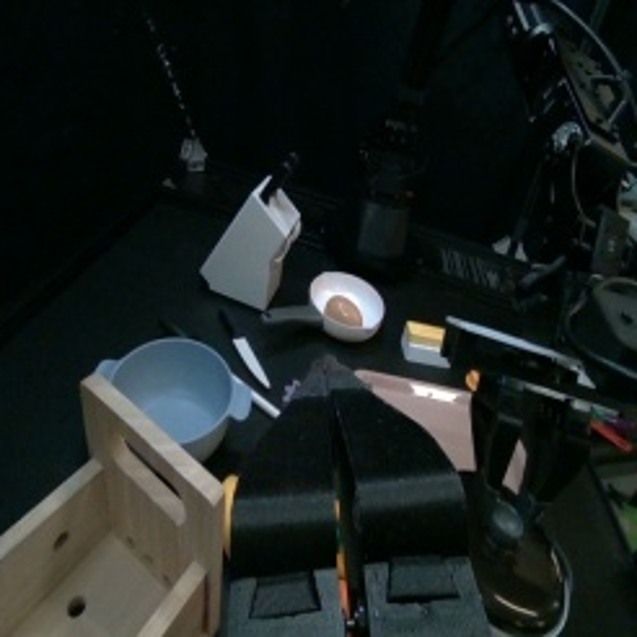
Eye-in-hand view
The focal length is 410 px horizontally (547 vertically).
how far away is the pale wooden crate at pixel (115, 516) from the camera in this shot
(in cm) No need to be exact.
Around 31 cm.
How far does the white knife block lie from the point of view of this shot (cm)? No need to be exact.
Around 54 cm.
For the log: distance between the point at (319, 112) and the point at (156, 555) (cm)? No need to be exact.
~72 cm
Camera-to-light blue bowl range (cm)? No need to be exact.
Roughly 43 cm.
